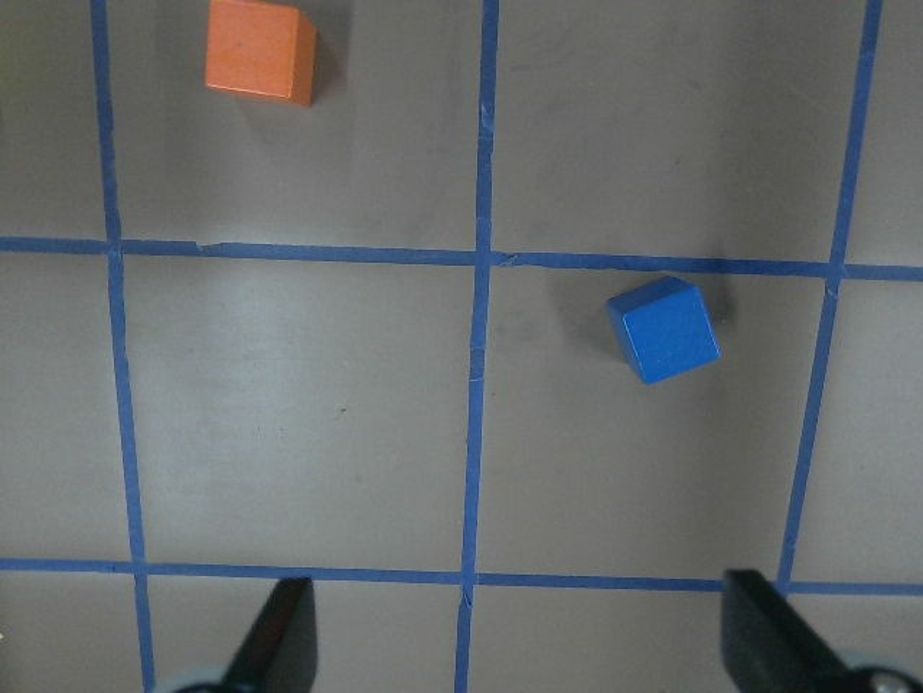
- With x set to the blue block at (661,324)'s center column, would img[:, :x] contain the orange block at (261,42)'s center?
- Yes
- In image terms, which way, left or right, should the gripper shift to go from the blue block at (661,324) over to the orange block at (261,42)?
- Left
